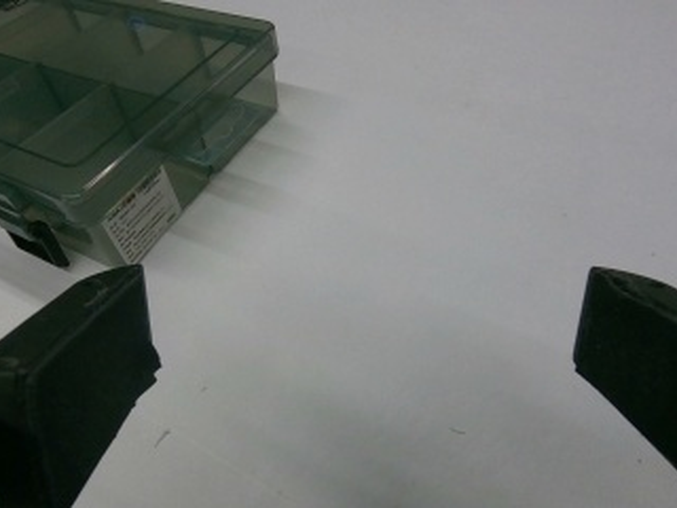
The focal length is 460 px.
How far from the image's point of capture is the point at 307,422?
0.147 m

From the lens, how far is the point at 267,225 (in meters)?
0.200

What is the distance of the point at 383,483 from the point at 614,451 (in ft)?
0.230

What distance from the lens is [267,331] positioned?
0.551ft

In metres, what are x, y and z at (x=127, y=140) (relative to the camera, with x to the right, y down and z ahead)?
(-0.078, -0.042, 0.166)

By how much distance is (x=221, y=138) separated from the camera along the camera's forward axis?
7.93 inches

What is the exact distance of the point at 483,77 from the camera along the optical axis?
26.4 cm

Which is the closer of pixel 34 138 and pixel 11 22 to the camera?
pixel 34 138

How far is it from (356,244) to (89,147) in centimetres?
10.8

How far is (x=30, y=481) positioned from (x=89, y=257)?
0.480ft

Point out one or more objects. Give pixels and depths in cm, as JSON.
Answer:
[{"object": "box", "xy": [62, 96], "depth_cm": 22.3}]

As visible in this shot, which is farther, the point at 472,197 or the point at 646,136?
the point at 646,136

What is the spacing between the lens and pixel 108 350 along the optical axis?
7.5 cm

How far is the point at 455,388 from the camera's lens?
0.153 metres

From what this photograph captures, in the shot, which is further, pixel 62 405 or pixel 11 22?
pixel 11 22

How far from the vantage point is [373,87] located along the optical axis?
0.861 ft

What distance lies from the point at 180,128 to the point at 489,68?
0.606 ft

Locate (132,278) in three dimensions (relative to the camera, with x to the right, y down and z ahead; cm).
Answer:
(-3.8, 0.4, 8.3)
